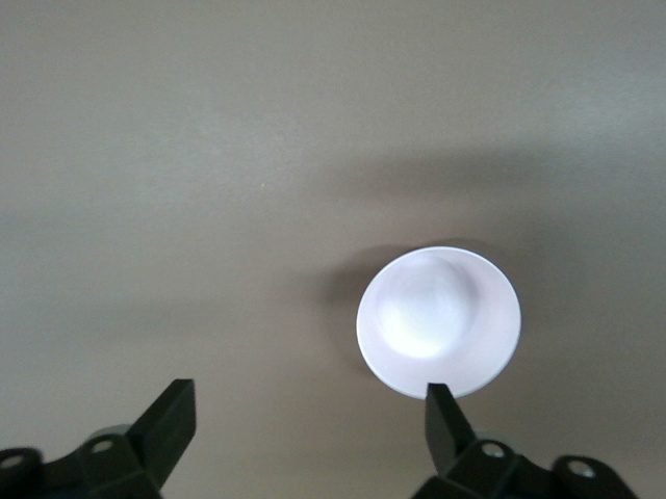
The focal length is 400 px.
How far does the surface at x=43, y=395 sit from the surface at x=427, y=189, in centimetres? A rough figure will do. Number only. 38
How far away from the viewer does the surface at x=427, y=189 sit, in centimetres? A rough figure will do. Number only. 31
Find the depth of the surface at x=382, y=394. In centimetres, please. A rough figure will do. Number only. 35
